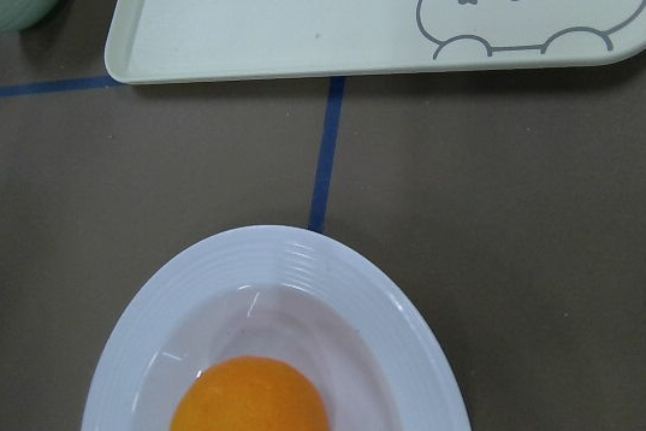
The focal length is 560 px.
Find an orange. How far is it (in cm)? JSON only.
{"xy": [250, 417], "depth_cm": 23.6}
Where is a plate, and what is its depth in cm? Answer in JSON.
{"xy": [285, 294], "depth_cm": 27.9}
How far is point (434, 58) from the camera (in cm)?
30.0
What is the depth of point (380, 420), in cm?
25.3
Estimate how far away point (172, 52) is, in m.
0.402
